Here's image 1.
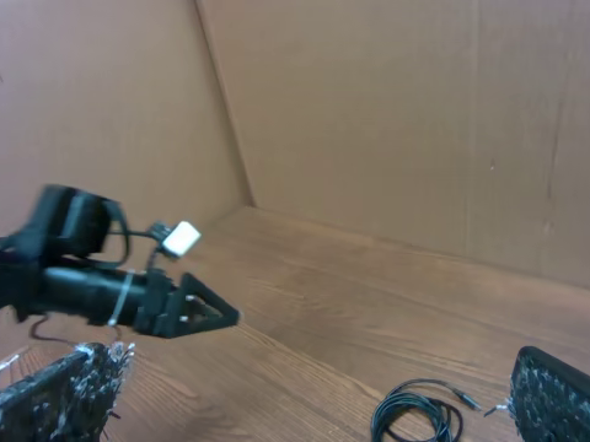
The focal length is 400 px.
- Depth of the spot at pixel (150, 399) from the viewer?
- 727 millimetres
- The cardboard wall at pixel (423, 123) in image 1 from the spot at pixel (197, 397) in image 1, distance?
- 656 millimetres
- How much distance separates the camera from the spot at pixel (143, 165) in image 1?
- 1073 millimetres
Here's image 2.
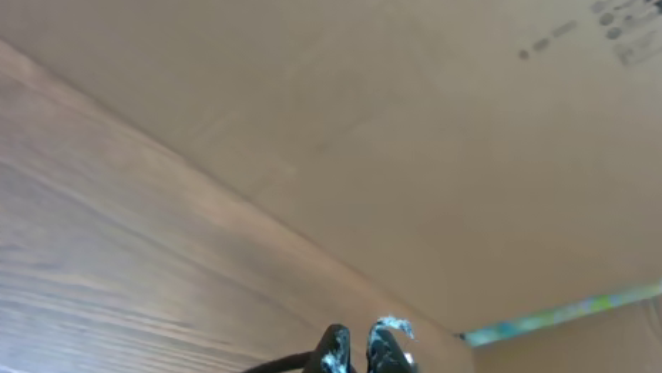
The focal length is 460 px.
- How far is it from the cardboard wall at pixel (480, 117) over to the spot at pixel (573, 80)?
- 134 millimetres
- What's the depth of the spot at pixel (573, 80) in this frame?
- 613 millimetres
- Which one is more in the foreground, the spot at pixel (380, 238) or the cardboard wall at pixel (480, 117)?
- the cardboard wall at pixel (480, 117)
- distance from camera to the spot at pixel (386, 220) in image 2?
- 863 millimetres
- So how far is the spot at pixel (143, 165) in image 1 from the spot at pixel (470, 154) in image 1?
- 805 millimetres
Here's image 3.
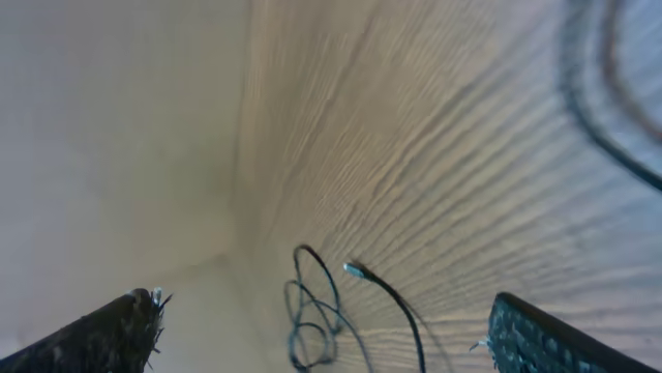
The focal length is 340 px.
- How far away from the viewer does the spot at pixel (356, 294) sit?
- 393 millimetres
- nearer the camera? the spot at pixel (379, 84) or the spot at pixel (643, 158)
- the spot at pixel (643, 158)
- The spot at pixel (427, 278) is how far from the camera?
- 270 millimetres
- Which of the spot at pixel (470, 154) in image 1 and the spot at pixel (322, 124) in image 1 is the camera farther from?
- the spot at pixel (322, 124) in image 1
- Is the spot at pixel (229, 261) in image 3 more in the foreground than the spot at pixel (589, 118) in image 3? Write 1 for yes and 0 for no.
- 0
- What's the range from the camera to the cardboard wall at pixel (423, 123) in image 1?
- 763 millimetres
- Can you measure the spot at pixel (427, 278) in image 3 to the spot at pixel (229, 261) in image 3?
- 1059 millimetres
